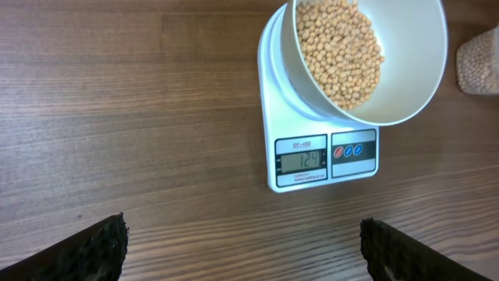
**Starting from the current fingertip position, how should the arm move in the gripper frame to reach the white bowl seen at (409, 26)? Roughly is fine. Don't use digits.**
Right by seventeen centimetres; up by six centimetres; forward by twenty-two centimetres

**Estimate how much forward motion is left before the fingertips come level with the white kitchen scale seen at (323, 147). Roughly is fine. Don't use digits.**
Nineteen centimetres

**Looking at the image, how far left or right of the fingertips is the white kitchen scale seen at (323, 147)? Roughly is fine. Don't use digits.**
Right by nine centimetres

